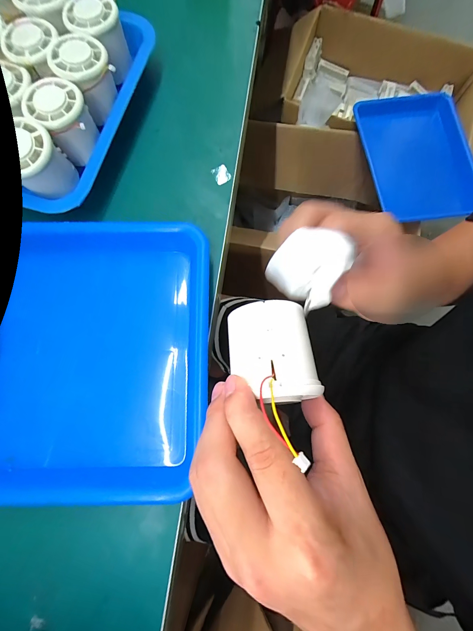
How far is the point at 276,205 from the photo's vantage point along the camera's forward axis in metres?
0.926

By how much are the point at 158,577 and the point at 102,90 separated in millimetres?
574

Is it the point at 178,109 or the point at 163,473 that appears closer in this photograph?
the point at 163,473

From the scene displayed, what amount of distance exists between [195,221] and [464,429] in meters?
0.324

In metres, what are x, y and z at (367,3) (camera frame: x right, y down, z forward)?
(0.641, -1.524, 1.325)

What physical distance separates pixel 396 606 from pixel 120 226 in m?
0.327

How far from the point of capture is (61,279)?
279 millimetres

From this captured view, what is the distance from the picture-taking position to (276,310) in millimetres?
161

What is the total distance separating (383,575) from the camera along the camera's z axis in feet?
0.411

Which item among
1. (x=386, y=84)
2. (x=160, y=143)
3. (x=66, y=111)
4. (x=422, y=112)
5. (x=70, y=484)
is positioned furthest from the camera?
(x=386, y=84)

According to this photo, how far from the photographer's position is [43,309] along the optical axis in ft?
0.915

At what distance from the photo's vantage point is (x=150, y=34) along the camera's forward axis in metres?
0.307

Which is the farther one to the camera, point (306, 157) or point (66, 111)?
point (306, 157)

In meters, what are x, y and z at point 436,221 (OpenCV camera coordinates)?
(0.443, -0.208, 0.600)

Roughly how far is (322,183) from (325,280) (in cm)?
75.0

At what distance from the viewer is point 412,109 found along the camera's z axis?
0.681m

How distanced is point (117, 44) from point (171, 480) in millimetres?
450

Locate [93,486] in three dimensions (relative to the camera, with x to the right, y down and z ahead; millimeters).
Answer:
(-120, 145, 229)

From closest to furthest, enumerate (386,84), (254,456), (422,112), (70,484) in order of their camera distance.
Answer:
(254,456) → (70,484) → (422,112) → (386,84)

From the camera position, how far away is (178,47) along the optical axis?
14.69 inches

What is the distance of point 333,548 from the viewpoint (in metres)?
0.110

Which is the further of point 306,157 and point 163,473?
point 306,157

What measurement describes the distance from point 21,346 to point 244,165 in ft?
2.279
